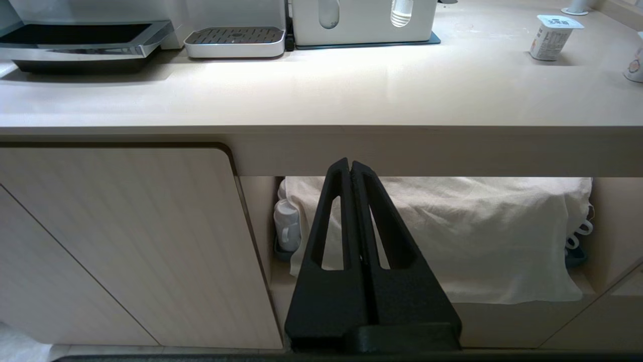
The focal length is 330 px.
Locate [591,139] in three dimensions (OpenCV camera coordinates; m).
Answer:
(0.384, -0.064, 0.462)

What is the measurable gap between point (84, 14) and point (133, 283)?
0.590 metres

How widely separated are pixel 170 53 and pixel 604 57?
0.840 metres

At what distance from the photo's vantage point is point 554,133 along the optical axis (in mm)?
457

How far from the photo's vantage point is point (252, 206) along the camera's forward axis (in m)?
0.636

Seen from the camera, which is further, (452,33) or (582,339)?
(582,339)

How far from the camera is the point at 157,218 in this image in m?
0.603

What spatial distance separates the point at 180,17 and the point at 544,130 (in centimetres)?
66.8

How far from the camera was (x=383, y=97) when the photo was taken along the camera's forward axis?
0.511 m

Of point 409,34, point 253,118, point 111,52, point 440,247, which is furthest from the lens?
point 440,247

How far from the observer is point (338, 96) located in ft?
1.695

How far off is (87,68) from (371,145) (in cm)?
53.7

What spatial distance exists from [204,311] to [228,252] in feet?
1.048

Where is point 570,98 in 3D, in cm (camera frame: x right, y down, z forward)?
(38.6, -13.2, 50.2)

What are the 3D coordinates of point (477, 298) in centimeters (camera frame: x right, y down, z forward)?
(38.9, 28.5, 80.7)

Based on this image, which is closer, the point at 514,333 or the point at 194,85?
the point at 194,85

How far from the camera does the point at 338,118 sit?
0.470 metres

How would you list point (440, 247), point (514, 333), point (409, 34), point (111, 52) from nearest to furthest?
1. point (111, 52)
2. point (409, 34)
3. point (440, 247)
4. point (514, 333)

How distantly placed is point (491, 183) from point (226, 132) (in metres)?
0.639

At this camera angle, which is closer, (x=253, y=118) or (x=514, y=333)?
(x=253, y=118)

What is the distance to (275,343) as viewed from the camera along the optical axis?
3.374ft

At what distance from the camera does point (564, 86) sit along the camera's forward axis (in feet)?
1.735

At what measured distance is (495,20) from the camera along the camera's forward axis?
0.766 meters
